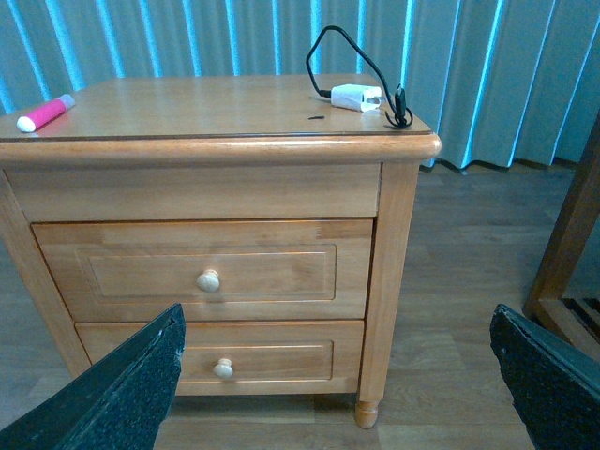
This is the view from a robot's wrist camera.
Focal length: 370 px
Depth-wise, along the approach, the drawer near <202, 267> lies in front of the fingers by 278 millimeters.
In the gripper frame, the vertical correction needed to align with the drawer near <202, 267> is 186 millimeters down.
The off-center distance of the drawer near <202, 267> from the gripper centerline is 123 millimeters to the left.
